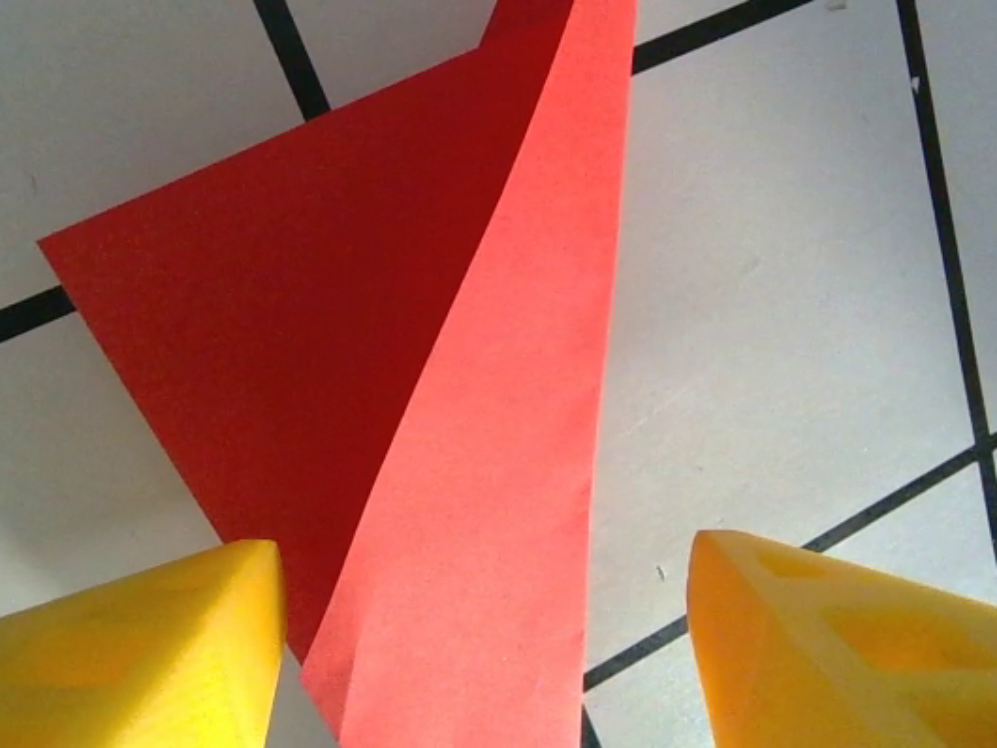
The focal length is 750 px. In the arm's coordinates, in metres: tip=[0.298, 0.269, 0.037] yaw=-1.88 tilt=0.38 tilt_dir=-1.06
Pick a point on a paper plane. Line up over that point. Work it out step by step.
Paper plane: pixel (337, 316)
Spot straight below the gripper: (455, 524)
Offset right in the picture: about -0.014 m
Offset up in the picture: about 0.031 m
Picture right, in the arm's axes = (cos(yaw), sin(yaw)) = (cos(-1.88), sin(-1.88)) = (-0.304, -0.953)
Picture up, in the arm's axes = (-sin(yaw), cos(yaw)) = (0.953, -0.304)
Move = offset right * picture right + offset up * picture up = -0.014 * (-0.304, -0.953) + 0.031 * (0.953, -0.304) = (0.034, 0.004) m
New position = tip + move = (0.298, 0.269) + (0.034, 0.004) = (0.332, 0.273) m
Length of the move = sqrt(0.034^2 + 0.004^2) = 0.034 m
Lined up before moving (within 0.02 m)? 0.034 >= 0.02, so no
